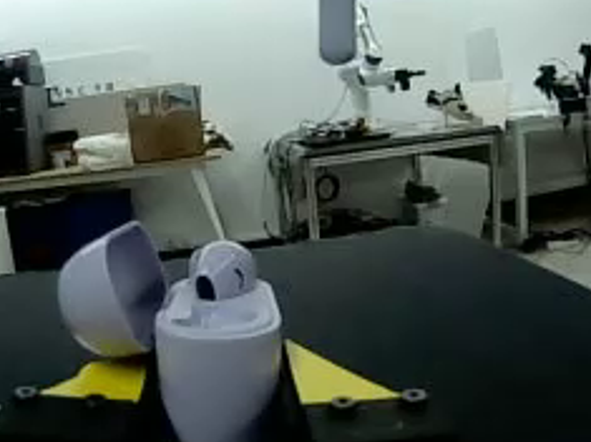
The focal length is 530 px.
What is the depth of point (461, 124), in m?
2.311
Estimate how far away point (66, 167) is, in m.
2.688
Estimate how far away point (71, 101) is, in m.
2.970
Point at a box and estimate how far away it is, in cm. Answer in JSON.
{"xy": [167, 111], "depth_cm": 243.9}
